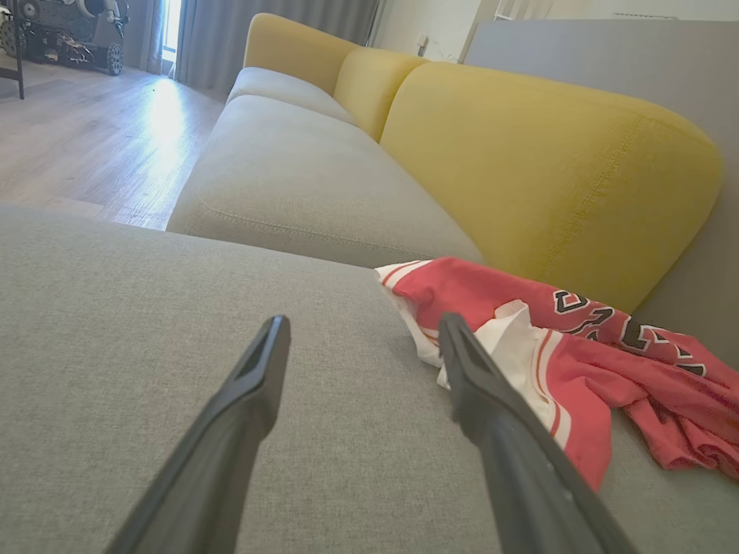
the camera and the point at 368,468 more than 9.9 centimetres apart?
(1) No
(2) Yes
2
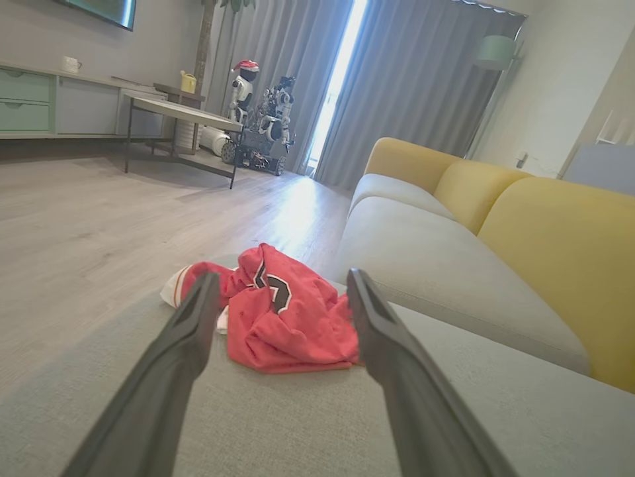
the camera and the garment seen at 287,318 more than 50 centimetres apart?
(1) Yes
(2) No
2
